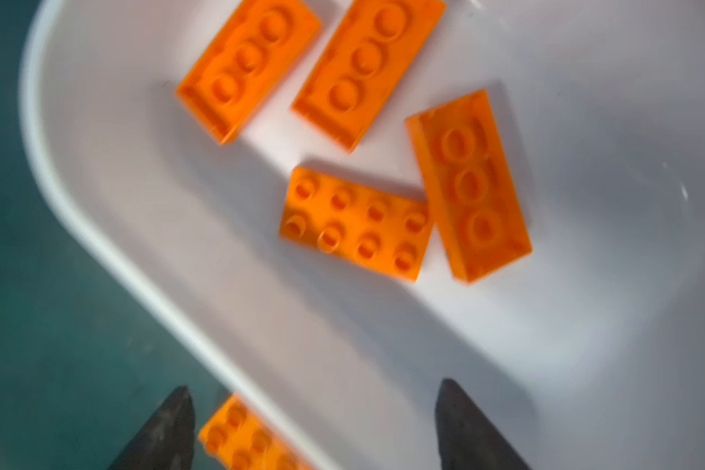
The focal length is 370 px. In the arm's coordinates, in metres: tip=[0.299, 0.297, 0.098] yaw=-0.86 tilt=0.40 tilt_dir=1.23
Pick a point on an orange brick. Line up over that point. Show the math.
Orange brick: pixel (391, 17)
Going straight down, the gripper lands at: (339, 283)
Gap right in the image ≈ 0.020 m
Gap up in the image ≈ 0.106 m
Image right, in the arm's axes = (cos(yaw), sin(yaw)) = (cos(-0.86), sin(-0.86)) = (0.652, -0.758)
Image up, in the arm's axes = (-sin(yaw), cos(yaw)) = (0.758, 0.652)
Move = gap right * image right + gap up * image up = 0.020 * (0.652, -0.758) + 0.106 * (0.758, 0.652) = (0.093, 0.054) m
Target = tip + move = (0.299, 0.297) + (0.093, 0.054) = (0.392, 0.351) m
Length of the move = sqrt(0.093^2 + 0.054^2) = 0.108 m
Lined up before the move (within 0.02 m)? 0.108 >= 0.02, so no
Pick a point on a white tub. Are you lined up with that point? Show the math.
White tub: pixel (642, 350)
Going straight down, the gripper lands at: (339, 283)
Gap right in the image ≈ 0.119 m
Gap up in the image ≈ -0.014 m
Image right, in the arm's axes = (cos(yaw), sin(yaw)) = (cos(-0.86), sin(-0.86)) = (0.652, -0.758)
Image up, in the arm's axes = (-sin(yaw), cos(yaw)) = (0.758, 0.652)
Move = gap right * image right + gap up * image up = 0.119 * (0.652, -0.758) + (-0.014) * (0.758, 0.652) = (0.067, -0.099) m
Target = tip + move = (0.299, 0.297) + (0.067, -0.099) = (0.366, 0.198) m
Length of the move = sqrt(0.067^2 + (-0.099)^2) = 0.120 m
Lined up (within 0.02 m)? 0.120 >= 0.02, so no
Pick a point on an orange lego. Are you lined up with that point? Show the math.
Orange lego: pixel (269, 31)
Going straight down, the gripper lands at: (339, 283)
Gap right in the image ≈ -0.028 m
Gap up in the image ≈ 0.105 m
Image right, in the arm's axes = (cos(yaw), sin(yaw)) = (cos(-0.86), sin(-0.86)) = (0.652, -0.758)
Image up, in the arm's axes = (-sin(yaw), cos(yaw)) = (0.758, 0.652)
Move = gap right * image right + gap up * image up = -0.028 * (0.652, -0.758) + 0.105 * (0.758, 0.652) = (0.061, 0.090) m
Target = tip + move = (0.299, 0.297) + (0.061, 0.090) = (0.360, 0.387) m
Length of the move = sqrt(0.061^2 + 0.090^2) = 0.109 m
Lined up (within 0.02 m)? 0.109 >= 0.02, so no
